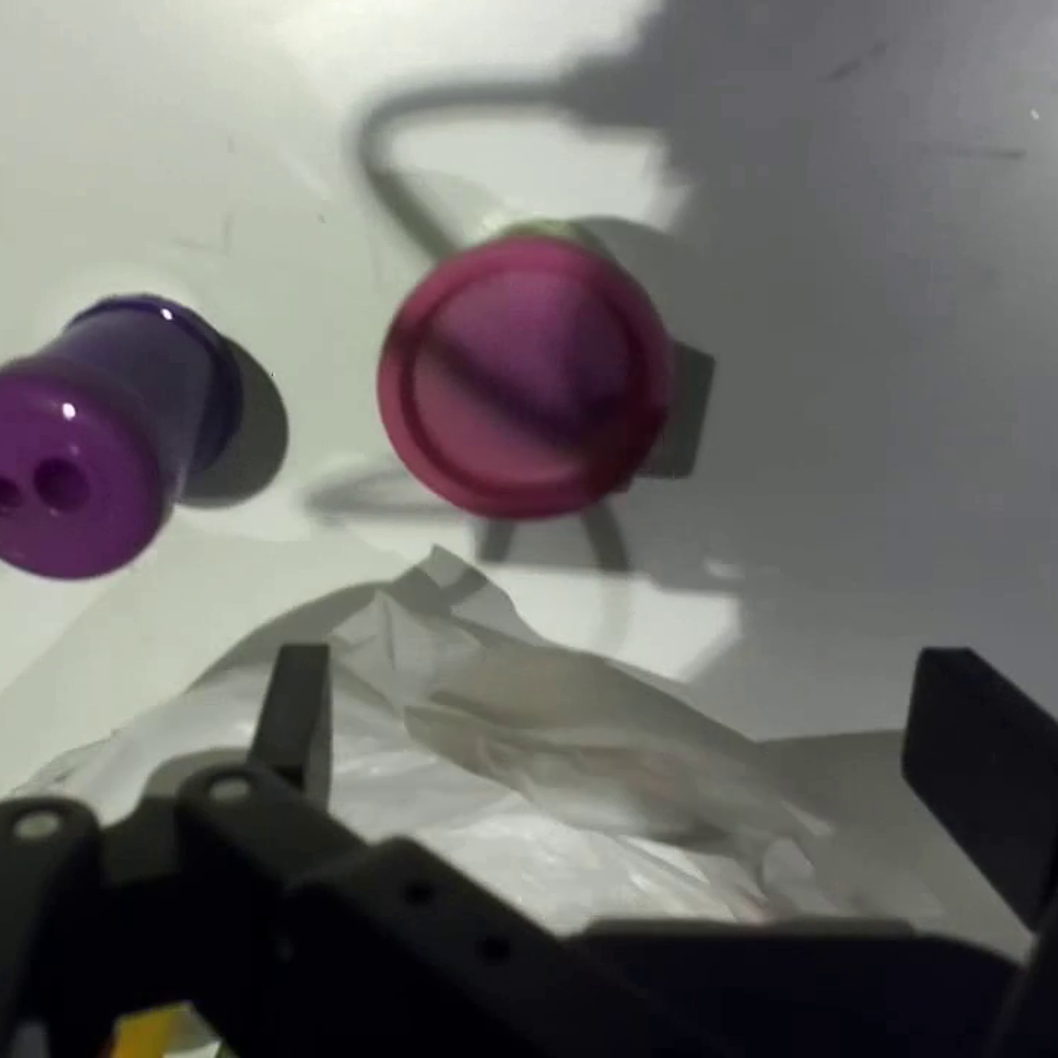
Give me the width of the round pink plastic lid, please. Reply in plain English.
That'd be about 5.1 cm.
depth of the round pink plastic lid
Reply in plain English.
Looks like 18.8 cm.
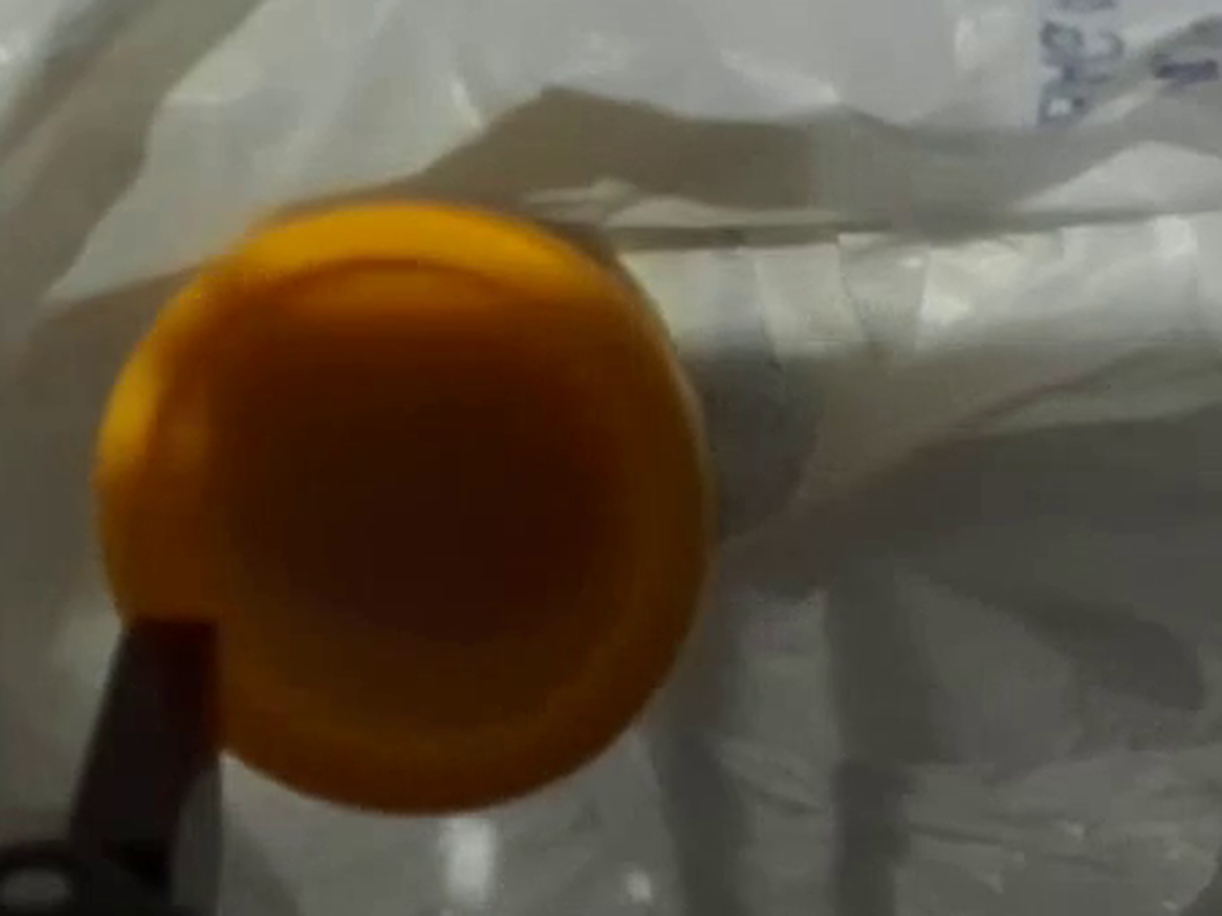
Give me the width of the yellow cup, please. Reply in plain English.
That'd be about 4.9 cm.
depth of the yellow cup
Reply in plain English.
Looks like 15.8 cm.
